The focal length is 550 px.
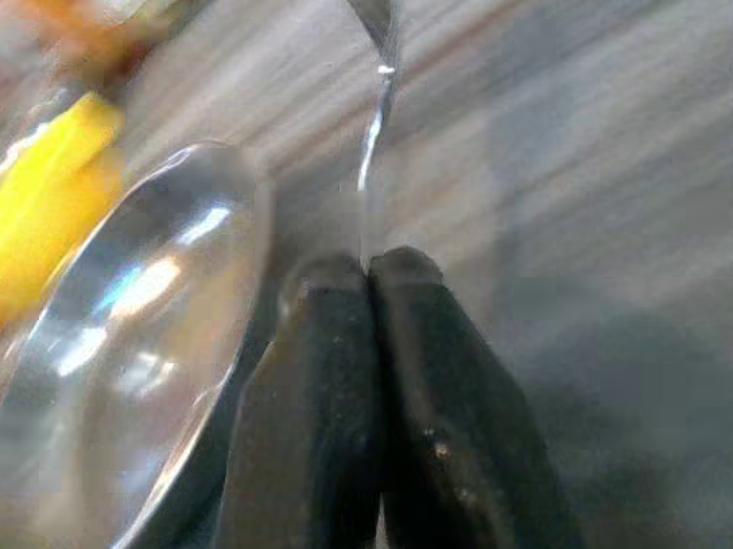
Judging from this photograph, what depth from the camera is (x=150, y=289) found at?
0.236 metres

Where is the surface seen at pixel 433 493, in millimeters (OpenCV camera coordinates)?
(7, 23, 59)

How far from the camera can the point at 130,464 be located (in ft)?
0.630

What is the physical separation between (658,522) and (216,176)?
17.4 cm

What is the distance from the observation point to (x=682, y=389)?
3.56 inches

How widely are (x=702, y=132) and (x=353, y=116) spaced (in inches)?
4.61

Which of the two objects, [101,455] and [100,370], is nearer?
[101,455]

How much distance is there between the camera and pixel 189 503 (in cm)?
13.2

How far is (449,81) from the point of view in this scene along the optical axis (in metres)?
0.167

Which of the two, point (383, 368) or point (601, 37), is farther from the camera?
point (601, 37)

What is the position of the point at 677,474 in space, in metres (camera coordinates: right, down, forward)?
(0.048, 0.031, 0.086)

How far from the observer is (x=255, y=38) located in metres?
0.311

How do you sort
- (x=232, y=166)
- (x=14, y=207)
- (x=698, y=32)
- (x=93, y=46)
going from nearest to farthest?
(x=698, y=32) < (x=232, y=166) < (x=14, y=207) < (x=93, y=46)

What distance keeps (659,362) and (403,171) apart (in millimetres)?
91

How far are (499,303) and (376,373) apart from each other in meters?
0.061

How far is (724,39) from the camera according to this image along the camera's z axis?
11.1cm

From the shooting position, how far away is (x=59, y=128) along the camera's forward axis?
0.285 m

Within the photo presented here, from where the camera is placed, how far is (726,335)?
89 mm

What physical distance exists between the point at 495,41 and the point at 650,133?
66 millimetres

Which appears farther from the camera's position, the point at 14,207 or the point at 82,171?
the point at 14,207

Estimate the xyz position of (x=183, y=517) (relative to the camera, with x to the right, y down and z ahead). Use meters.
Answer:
(-0.045, 0.060, 0.133)

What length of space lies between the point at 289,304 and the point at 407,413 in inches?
0.99

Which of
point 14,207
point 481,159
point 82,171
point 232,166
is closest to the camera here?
point 481,159
